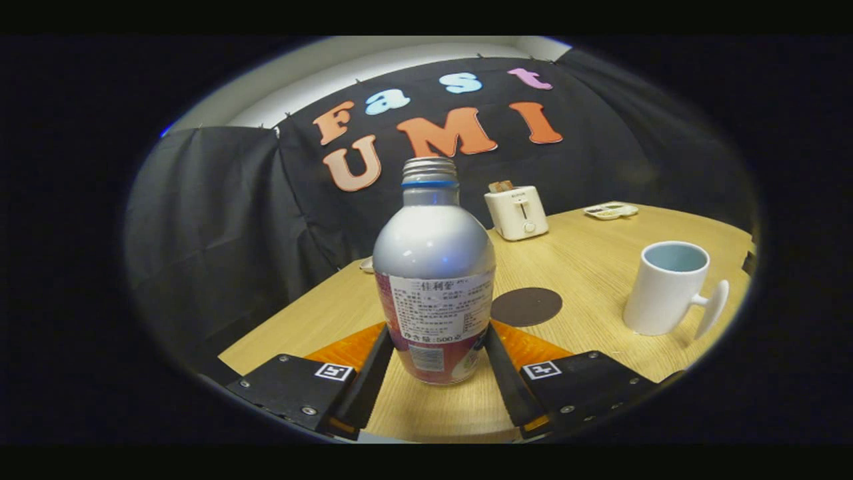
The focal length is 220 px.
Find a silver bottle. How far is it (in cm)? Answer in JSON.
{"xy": [434, 251], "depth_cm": 9.1}
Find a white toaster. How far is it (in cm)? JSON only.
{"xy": [516, 212], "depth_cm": 48.2}
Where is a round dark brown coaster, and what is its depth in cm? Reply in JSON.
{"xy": [525, 307], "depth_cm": 22.7}
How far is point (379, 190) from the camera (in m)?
0.833
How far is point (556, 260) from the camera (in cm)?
31.3
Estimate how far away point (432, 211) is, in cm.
9.9
